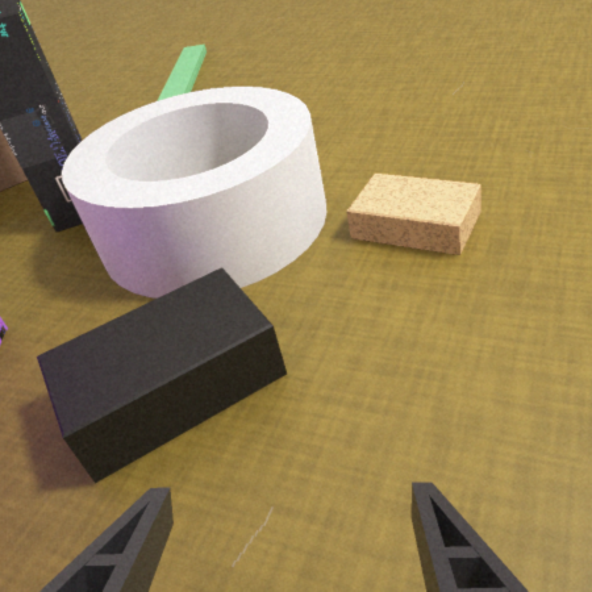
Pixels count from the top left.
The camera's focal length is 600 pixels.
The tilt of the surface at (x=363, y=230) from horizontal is 90°.
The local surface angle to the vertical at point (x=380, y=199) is 90°.
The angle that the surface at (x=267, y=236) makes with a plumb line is 0°.
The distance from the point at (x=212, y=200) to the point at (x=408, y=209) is 8.4cm.
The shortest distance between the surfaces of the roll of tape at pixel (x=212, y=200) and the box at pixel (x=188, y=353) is 1.7cm.
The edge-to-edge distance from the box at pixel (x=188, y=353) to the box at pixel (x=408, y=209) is 6.5cm.
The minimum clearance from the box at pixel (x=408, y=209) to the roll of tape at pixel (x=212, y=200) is 1.7cm.
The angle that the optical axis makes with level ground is 40°.
